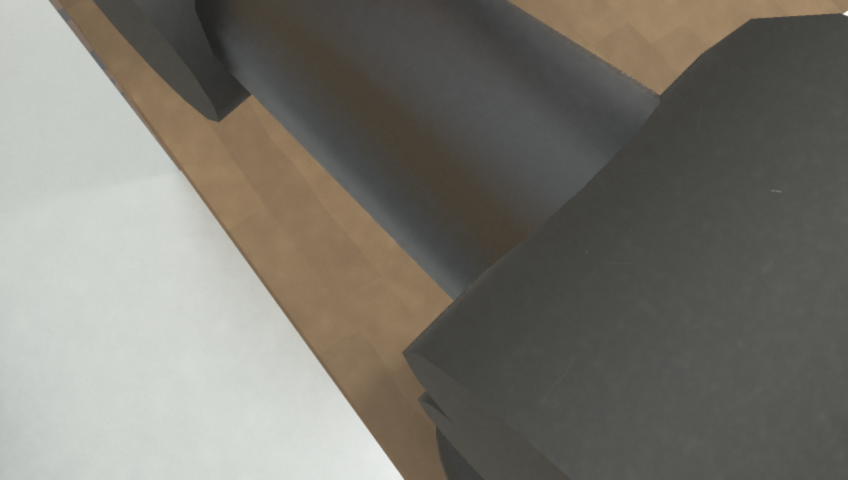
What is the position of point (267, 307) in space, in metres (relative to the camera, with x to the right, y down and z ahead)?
(-0.216, 0.093, 1.087)

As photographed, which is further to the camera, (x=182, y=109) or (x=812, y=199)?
(x=182, y=109)

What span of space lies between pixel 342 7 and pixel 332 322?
8.85 inches

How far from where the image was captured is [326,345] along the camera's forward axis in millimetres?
419

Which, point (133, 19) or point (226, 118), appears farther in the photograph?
point (226, 118)

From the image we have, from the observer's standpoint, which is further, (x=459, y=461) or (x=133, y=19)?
(x=459, y=461)

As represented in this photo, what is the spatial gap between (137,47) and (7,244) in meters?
0.89

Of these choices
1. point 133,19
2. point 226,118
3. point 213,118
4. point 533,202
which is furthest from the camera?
point 226,118

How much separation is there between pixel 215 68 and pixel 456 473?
20.9 centimetres

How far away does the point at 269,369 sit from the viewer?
1062 millimetres

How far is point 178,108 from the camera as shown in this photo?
1.509 ft

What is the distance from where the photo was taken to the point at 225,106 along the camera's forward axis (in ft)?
1.06

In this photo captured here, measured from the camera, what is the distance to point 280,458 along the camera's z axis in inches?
40.46

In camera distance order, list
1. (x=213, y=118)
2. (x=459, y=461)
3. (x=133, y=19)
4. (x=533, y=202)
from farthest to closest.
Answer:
(x=459, y=461) > (x=213, y=118) > (x=133, y=19) > (x=533, y=202)

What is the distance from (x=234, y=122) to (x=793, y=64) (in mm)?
351

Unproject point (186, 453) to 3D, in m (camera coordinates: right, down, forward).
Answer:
(-0.310, 0.279, 1.029)

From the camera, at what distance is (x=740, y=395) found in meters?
0.13

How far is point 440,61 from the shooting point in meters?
0.21

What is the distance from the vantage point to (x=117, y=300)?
3.575 ft

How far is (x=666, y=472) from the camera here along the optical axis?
0.421ft

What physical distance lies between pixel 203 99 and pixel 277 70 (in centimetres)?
8.5

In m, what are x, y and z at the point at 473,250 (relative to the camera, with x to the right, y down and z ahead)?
(0.012, 0.003, 0.190)

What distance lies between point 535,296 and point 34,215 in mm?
1133
